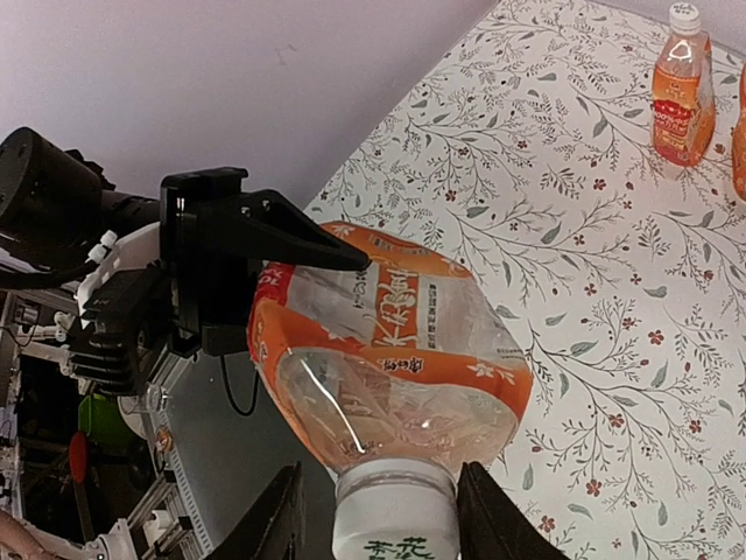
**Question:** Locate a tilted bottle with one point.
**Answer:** 385,351

